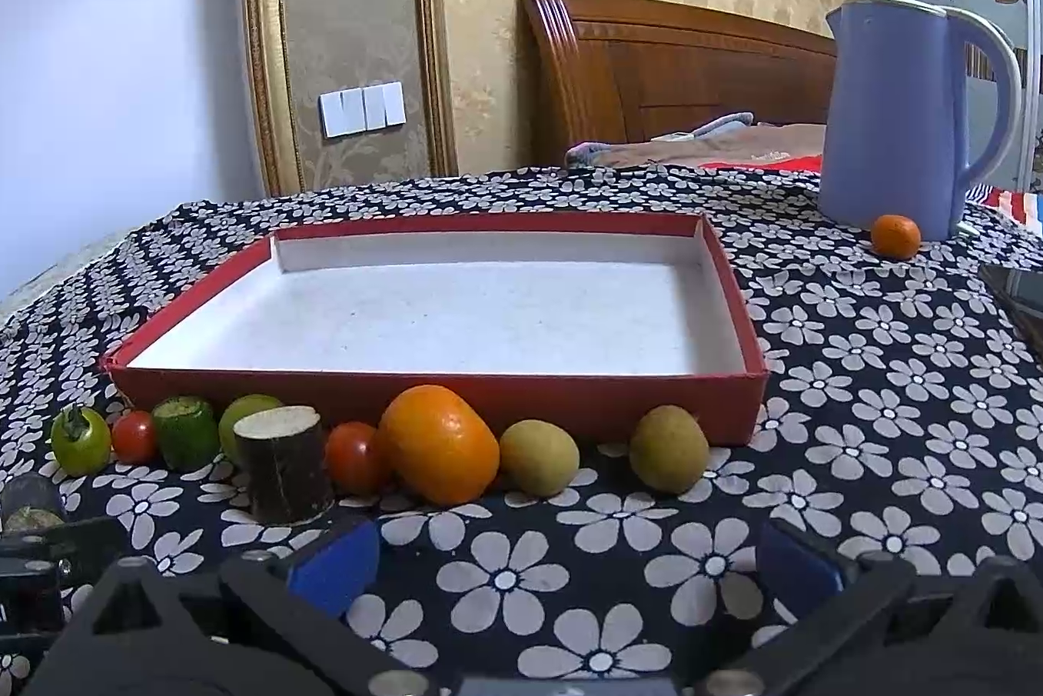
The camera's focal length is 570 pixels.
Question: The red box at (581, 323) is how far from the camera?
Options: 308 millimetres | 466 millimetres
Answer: 308 millimetres

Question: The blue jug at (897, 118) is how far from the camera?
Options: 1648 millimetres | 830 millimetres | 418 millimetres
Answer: 418 millimetres

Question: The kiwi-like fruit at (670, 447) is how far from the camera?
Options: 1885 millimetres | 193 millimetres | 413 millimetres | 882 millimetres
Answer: 193 millimetres

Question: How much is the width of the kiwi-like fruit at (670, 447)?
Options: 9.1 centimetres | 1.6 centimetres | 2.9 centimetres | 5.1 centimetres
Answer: 2.9 centimetres

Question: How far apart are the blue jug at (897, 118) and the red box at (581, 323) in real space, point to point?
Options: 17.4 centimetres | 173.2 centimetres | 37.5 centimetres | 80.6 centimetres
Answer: 37.5 centimetres

